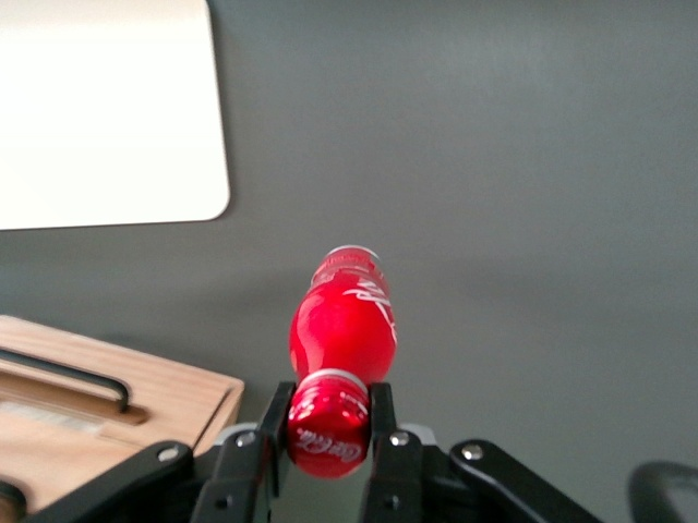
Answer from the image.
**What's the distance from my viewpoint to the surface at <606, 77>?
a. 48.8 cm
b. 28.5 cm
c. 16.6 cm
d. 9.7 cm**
a. 48.8 cm

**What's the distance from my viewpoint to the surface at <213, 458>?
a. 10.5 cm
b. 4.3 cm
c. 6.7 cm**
a. 10.5 cm

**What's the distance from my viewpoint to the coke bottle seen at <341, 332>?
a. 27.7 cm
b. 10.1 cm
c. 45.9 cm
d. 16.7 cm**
d. 16.7 cm

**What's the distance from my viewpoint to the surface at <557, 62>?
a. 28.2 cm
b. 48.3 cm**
b. 48.3 cm

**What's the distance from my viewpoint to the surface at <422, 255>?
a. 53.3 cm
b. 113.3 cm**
a. 53.3 cm

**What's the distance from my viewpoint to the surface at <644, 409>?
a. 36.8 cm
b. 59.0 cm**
b. 59.0 cm

